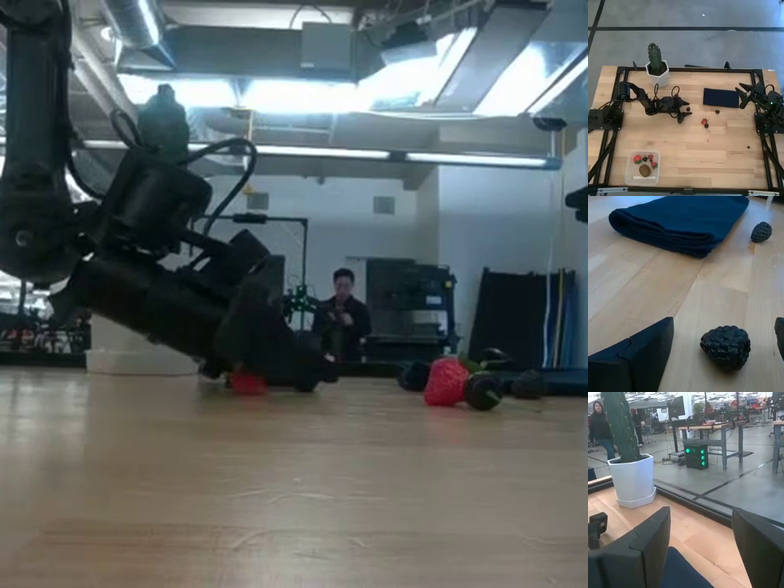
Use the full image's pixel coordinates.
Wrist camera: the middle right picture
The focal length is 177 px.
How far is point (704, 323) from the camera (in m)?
0.118
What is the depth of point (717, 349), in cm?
8.6
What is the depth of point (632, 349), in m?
0.067
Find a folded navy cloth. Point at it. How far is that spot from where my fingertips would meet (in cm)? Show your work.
Where the fingertips would meet: at (723, 326), depth ≈ 11.0 cm
Folded navy cloth: at (678, 220), depth ≈ 18.9 cm
Forward = object depth − fingertip depth = 18.9 − 11.0 = 7.9 cm
Right of the fingertips ≈ -4.1 cm
Down from the fingertips ≈ -10.0 cm
Distance = √(forward² + right² + down²) = √(7.9² + (-4.1)² + (-10.0)²) = 13.4 cm
